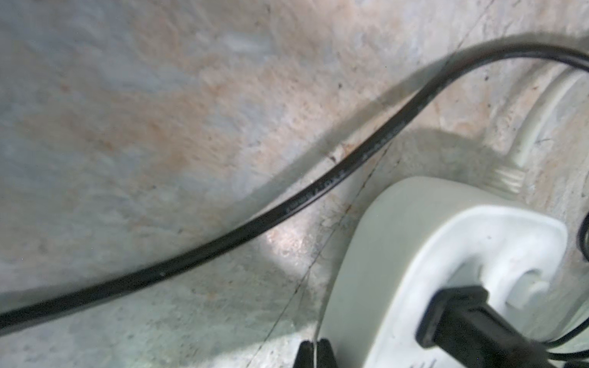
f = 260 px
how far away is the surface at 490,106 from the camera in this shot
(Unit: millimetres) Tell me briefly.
That's 98 millimeters.
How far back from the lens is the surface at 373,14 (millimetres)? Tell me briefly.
The camera is 72 millimeters from the surface at 373,14.
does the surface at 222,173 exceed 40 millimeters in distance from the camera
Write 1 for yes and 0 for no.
1
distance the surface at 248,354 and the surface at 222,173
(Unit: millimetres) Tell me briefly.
It's about 68 millimeters.
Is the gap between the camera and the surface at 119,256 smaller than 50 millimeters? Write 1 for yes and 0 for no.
0
